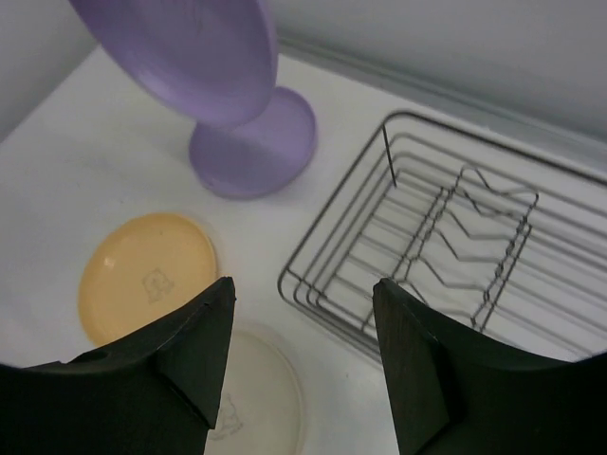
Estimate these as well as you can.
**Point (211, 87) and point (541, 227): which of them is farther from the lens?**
point (541, 227)

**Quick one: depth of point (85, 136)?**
65.4 centimetres

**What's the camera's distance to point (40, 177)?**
63.6 centimetres

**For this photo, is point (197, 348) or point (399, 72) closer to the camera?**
point (197, 348)

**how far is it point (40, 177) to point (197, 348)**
70.4 centimetres

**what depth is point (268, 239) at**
50.8 centimetres

